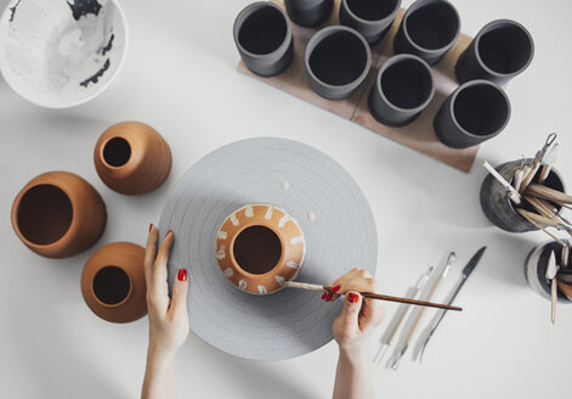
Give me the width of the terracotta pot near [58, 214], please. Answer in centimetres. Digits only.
12.1
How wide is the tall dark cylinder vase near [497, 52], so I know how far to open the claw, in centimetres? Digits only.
8.1
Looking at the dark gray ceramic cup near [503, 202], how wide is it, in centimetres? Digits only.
9.9
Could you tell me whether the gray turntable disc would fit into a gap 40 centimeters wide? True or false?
True.
